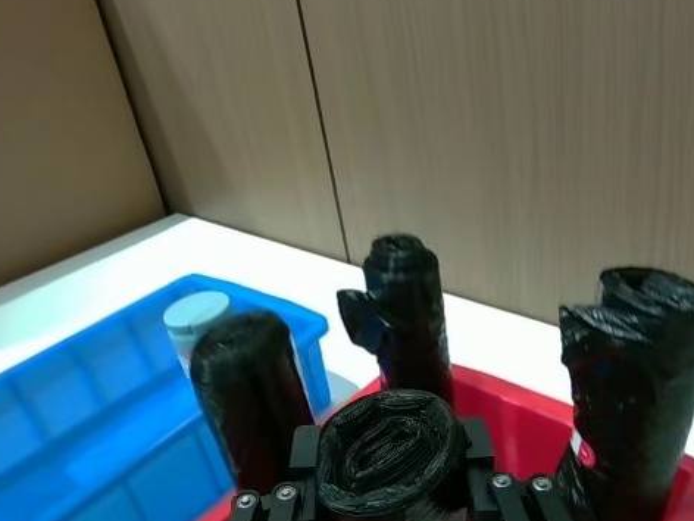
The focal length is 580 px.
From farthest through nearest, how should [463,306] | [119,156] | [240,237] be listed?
1. [119,156]
2. [240,237]
3. [463,306]

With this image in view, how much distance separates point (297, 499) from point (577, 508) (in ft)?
0.541

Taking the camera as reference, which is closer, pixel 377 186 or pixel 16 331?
pixel 377 186

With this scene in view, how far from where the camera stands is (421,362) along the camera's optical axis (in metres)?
0.295

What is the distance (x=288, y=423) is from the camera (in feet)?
0.765

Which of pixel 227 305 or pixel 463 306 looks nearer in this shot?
pixel 227 305

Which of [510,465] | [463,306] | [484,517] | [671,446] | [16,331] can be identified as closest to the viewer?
[484,517]

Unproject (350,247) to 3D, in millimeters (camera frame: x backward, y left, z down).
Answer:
(-646, -5, -14)

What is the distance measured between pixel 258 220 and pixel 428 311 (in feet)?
1.661

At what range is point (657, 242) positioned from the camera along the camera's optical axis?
1.283 ft

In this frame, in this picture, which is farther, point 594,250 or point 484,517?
point 594,250

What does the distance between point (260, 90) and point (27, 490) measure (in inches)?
17.01

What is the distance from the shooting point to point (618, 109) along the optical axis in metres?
0.372

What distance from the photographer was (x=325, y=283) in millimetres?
628

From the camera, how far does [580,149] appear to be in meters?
0.404

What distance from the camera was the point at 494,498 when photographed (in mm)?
133

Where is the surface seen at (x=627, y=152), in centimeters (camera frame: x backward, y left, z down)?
(-38.0, -18.9, -7.3)

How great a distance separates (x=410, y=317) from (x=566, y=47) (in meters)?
0.227

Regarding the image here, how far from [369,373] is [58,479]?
9.43 inches

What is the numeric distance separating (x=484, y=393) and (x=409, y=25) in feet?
0.988

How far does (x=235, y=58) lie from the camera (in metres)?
0.643

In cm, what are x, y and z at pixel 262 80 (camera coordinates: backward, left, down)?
(-62.6, 9.0, -19.4)

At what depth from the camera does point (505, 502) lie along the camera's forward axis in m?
0.130
